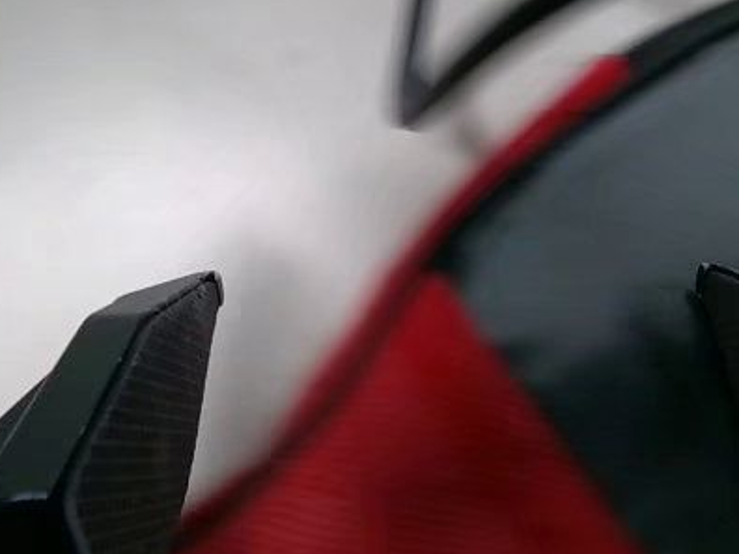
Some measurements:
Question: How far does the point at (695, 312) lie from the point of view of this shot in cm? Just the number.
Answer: 9.9

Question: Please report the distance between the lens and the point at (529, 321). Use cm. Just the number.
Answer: 10.7

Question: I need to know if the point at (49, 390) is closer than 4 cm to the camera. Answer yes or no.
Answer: No.

